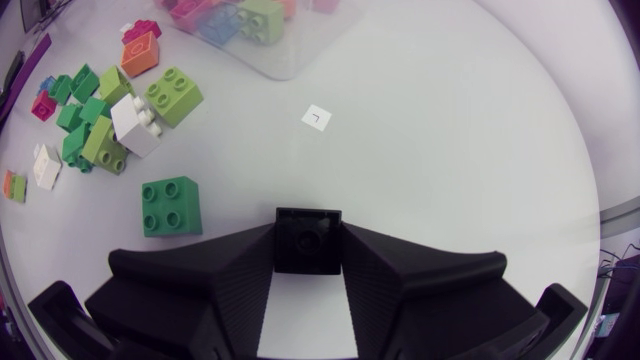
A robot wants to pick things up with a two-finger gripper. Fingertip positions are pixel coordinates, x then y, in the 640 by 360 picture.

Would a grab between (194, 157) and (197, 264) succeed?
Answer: Yes

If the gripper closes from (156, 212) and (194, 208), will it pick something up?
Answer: No

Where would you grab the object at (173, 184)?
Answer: [[140, 215], [215, 204]]

